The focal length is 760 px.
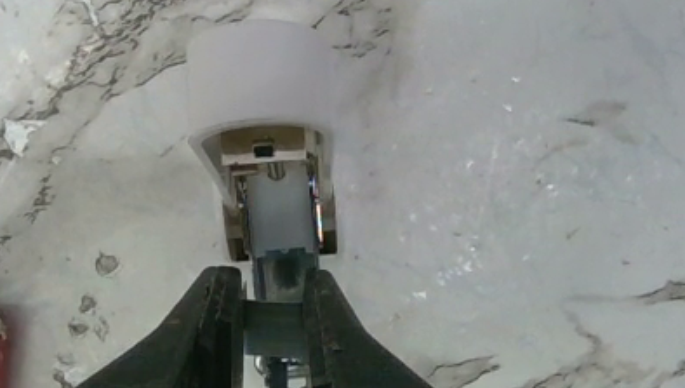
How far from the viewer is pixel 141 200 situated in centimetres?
18.0

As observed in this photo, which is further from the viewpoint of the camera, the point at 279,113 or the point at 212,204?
the point at 212,204

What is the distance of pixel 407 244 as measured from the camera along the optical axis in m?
0.187

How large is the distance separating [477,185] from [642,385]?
2.82 inches

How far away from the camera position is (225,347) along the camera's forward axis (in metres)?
0.113

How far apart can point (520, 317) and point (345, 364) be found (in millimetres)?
109

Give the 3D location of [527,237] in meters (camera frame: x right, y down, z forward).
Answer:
(0.045, 0.011, 0.189)

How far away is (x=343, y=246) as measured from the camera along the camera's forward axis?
0.186 m

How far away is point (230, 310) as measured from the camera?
12.3 cm

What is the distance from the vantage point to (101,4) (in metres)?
0.168

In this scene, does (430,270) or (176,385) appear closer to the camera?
(176,385)

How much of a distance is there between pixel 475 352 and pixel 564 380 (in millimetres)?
25

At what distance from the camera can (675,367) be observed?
0.201 m

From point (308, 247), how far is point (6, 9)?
87mm

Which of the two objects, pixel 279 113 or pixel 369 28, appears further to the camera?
pixel 369 28

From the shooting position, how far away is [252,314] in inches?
5.88

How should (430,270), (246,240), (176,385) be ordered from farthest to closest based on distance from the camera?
(430,270), (246,240), (176,385)

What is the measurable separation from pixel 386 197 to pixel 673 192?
70mm

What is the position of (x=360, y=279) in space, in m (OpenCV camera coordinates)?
(0.004, 0.021, 0.189)

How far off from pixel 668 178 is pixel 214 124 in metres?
0.129

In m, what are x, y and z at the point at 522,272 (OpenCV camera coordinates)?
(0.045, 0.019, 0.191)

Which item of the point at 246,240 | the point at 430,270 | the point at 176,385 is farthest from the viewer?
the point at 430,270

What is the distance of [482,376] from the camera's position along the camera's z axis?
19.8 centimetres
